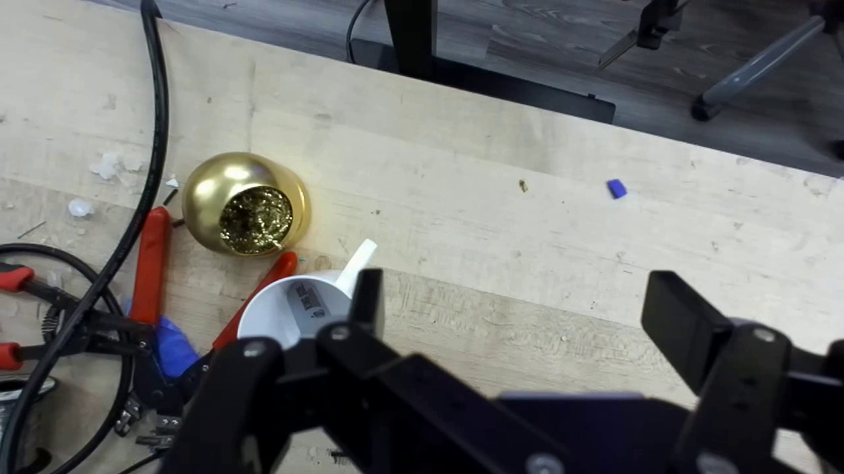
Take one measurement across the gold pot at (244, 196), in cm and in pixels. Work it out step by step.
True size ≈ 6.2 cm
Edge pixels: (246, 153), (246, 255)
Apparent size = 255 − 153 = 102 px
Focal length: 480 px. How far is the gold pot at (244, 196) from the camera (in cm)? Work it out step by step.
Depth = focal length × true size ÷ apparent size = 480 × 6.2 ÷ 102 = 29.2 cm
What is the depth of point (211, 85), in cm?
34.5
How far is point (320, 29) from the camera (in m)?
1.24
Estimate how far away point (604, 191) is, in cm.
34.3
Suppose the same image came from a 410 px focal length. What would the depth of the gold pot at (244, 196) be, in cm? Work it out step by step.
Depth = focal length × true size ÷ apparent size = 410 × 6.2 ÷ 102 = 24.9 cm
